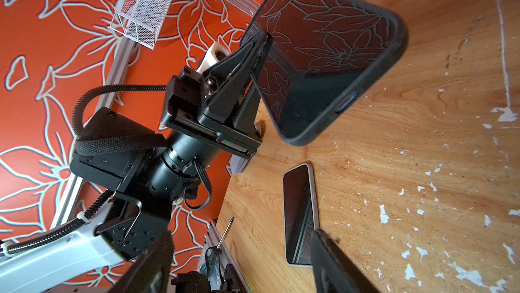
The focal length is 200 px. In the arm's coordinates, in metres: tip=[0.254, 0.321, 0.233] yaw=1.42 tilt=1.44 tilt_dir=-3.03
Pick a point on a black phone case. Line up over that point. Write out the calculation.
Black phone case: pixel (327, 56)
Spot straight below the gripper: (465, 284)
Error right in the image ≈ 0.070 m, after correcting for the viewing angle (in raw pixels, the point is left of the landing spot)
Error up in the image ≈ 0.068 m
Image right, in the arm's axes = (cos(yaw), sin(yaw)) = (cos(1.42), sin(1.42)) = (0.150, 0.989)
Image up, in the arm's axes = (-sin(yaw), cos(yaw)) = (-0.989, 0.150)
Move = error right × image right + error up × image up = 0.070 × (0.150, 0.989) + 0.068 × (-0.989, 0.150) = (-0.057, 0.079) m
New position = tip + move = (0.254, 0.321) + (-0.057, 0.079) = (0.197, 0.400) m
Distance to move = √((-0.057)² + 0.079²) = 0.097 m
Lined up before the move (within 0.02 m)? 0.097 ≥ 0.02, so no
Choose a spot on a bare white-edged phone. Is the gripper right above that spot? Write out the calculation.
Bare white-edged phone: pixel (300, 212)
Spot straight below the gripper: (465, 284)
Error right in the image ≈ -0.156 m
Error up in the image ≈ 0.117 m
Image right, in the arm's axes = (cos(yaw), sin(yaw)) = (cos(1.42), sin(1.42)) = (0.150, 0.989)
Image up, in the arm's axes = (-sin(yaw), cos(yaw)) = (-0.989, 0.150)
Move = error right × image right + error up × image up = -0.156 × (0.150, 0.989) + 0.117 × (-0.989, 0.150) = (-0.139, -0.137) m
New position = tip + move = (0.254, 0.321) + (-0.139, -0.137) = (0.115, 0.184) m
Distance to move = √((-0.139)² + (-0.137)²) = 0.195 m
Lined up (within 0.02 m)? 0.195 ≥ 0.02, so no
